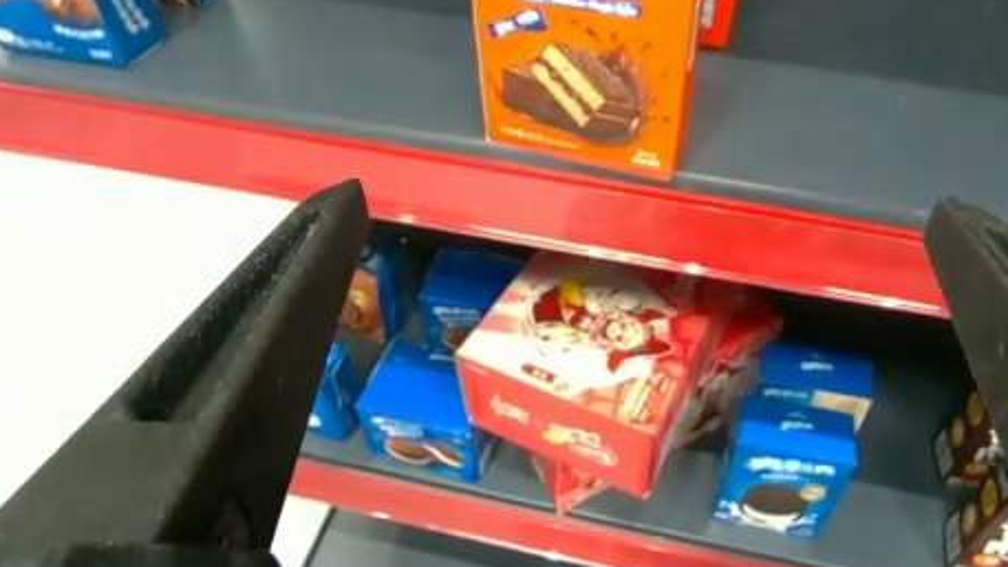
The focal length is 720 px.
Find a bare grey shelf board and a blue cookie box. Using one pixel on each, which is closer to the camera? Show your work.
Bare grey shelf board: pixel (901, 91), depth ≈ 42.9 cm
Blue cookie box: pixel (792, 446), depth ≈ 58.7 cm
Comparison: 42.9 < 58.7
Closer: bare grey shelf board
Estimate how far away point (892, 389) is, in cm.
76.9
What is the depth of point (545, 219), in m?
0.374
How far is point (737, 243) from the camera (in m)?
0.359
